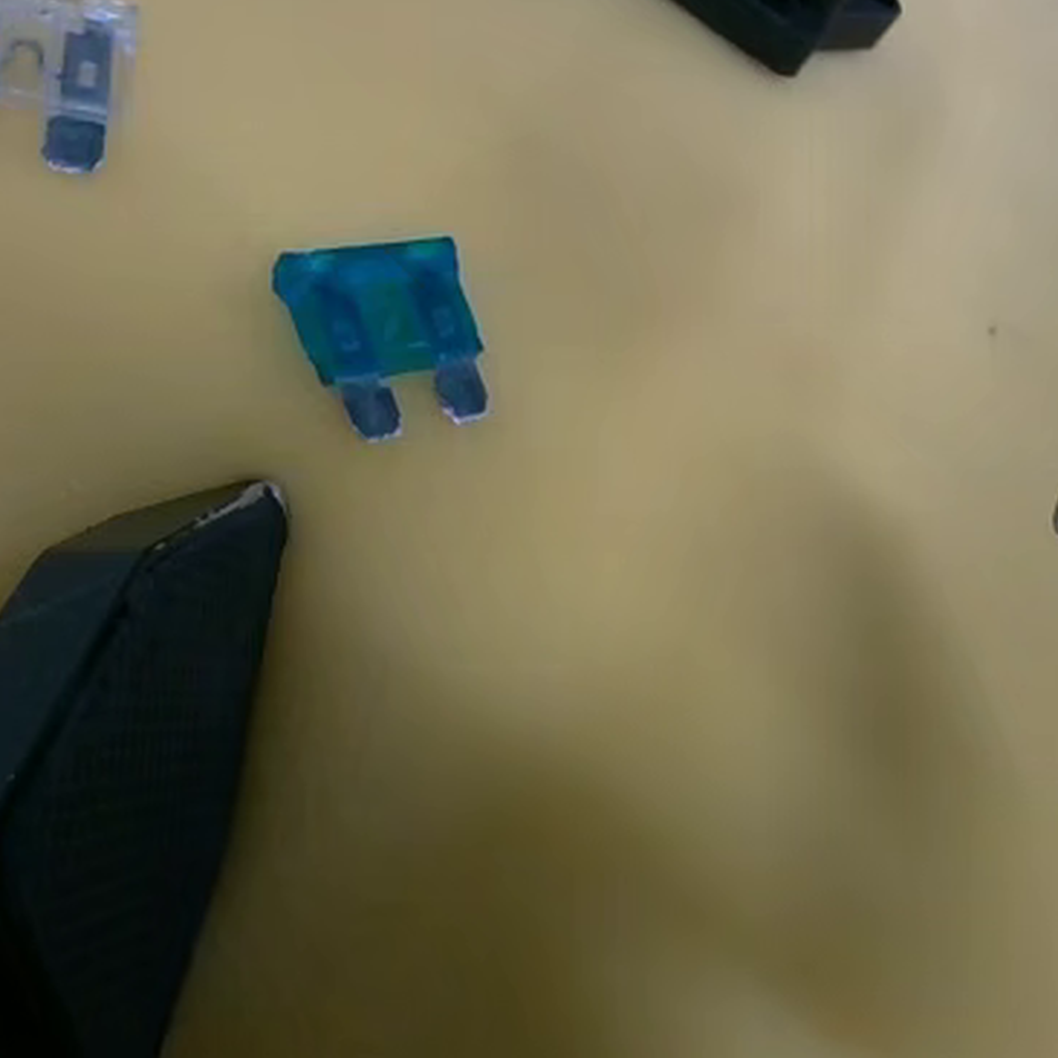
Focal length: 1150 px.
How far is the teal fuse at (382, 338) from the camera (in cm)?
10.9
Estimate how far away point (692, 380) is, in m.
0.121
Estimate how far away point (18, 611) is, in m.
0.073
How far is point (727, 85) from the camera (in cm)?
16.6
